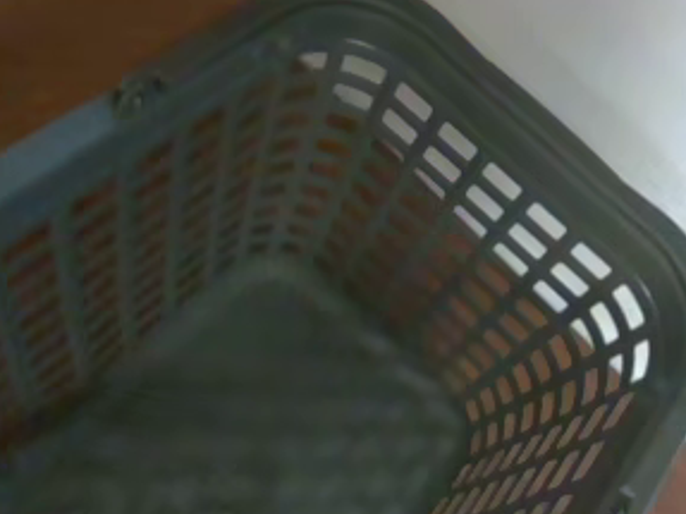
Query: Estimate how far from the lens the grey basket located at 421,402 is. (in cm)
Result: approximately 59.8 centimeters
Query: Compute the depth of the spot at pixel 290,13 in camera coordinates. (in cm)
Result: approximately 41.3 centimeters
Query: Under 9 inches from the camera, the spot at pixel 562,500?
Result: no
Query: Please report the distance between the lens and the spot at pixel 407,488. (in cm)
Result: approximately 56.4 centimeters
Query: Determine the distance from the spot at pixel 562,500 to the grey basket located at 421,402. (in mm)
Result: approximately 243 millimeters
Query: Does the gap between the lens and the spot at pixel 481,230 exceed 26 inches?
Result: no
